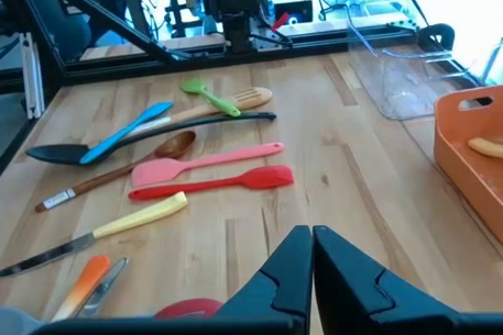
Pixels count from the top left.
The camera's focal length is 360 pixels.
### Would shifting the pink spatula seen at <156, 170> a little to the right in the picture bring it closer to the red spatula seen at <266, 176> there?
yes

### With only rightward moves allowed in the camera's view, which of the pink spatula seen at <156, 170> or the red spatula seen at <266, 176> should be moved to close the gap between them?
the pink spatula

